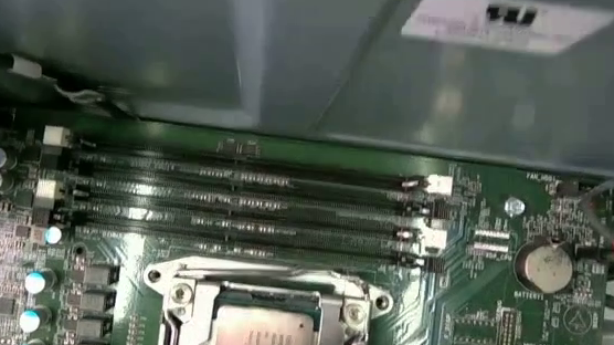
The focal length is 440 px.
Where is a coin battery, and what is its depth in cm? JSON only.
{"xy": [542, 267], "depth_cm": 17.8}
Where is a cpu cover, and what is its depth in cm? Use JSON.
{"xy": [176, 340], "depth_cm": 17.3}
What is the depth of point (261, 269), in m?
0.18
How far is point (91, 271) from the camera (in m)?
0.17
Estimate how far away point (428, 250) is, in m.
0.17
